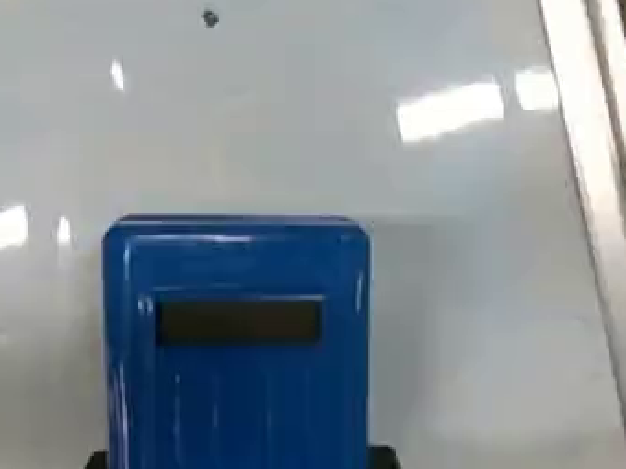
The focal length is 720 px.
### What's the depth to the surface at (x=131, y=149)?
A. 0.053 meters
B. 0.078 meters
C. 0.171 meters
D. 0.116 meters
C. 0.171 meters

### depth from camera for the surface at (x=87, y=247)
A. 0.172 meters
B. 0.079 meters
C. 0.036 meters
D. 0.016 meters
A. 0.172 meters

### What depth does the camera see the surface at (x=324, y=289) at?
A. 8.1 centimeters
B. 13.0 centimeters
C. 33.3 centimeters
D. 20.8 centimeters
B. 13.0 centimeters

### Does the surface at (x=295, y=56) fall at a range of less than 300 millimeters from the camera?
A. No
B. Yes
B. Yes

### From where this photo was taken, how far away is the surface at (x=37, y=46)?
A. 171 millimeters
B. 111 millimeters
A. 171 millimeters

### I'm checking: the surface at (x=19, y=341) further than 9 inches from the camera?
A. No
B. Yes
A. No

